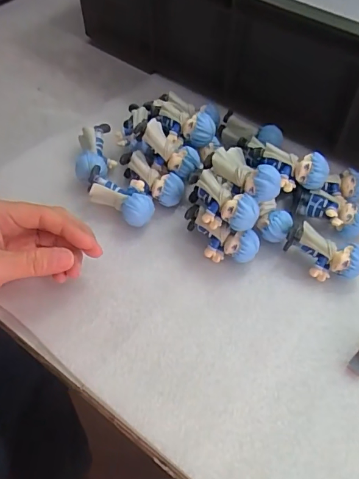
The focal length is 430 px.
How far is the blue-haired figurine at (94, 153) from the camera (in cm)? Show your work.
Edge pixels: (89, 126), (89, 183)
Actual span ≈ 5.3 cm
Apparent span = 183 - 126 = 57 px
Depth = focal length · actual span / apparent span = 430 · 5.3 / 57 = 40.0 cm
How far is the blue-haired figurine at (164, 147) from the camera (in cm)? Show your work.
Edge pixels: (145, 125), (200, 168)
Actual span ≈ 6.1 cm
Apparent span = √((200 - 145)² + (168 - 125)²) = 70 px
Depth = focal length · actual span / apparent span = 430 · 6.1 / 70 = 37.5 cm
